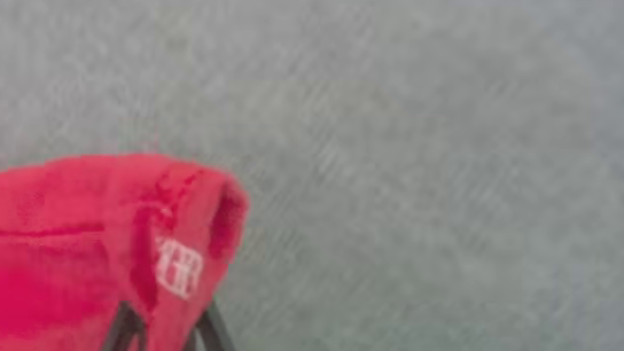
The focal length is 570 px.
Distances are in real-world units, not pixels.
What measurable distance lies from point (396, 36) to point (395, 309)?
0.081 m

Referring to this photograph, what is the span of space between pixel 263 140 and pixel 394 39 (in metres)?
0.052

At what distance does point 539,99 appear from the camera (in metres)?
0.185

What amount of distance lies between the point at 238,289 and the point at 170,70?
0.067m

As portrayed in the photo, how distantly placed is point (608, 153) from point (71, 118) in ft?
0.493

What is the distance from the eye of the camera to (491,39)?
19.0cm

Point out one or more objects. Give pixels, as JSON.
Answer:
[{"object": "small white logo", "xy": [179, 267]}]

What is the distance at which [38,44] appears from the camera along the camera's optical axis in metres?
0.160

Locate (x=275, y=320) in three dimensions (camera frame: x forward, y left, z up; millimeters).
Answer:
(146, 9, -37)

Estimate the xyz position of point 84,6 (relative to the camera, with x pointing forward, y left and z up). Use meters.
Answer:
(0.167, 0.069, 0.053)

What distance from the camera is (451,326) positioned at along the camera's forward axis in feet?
0.507

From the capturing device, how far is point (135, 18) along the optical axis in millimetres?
169

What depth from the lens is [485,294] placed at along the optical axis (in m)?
0.159

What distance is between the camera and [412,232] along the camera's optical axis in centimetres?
16.1

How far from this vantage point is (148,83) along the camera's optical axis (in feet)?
0.531
